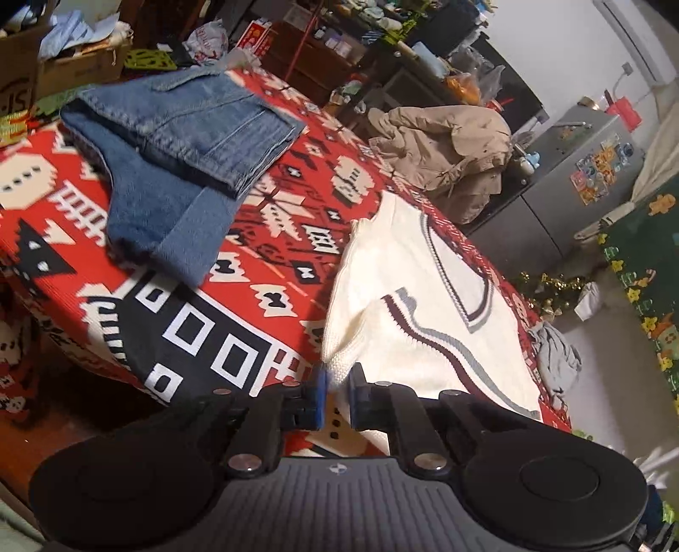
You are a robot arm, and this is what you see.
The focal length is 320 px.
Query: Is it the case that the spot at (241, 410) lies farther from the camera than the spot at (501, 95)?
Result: no
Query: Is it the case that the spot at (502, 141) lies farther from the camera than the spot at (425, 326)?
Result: yes
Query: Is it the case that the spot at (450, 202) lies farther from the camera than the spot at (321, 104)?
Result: no
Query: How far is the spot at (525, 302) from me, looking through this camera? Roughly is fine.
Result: I'd say 72 centimeters.
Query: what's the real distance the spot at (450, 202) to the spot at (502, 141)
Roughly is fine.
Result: Roughly 34 centimeters.
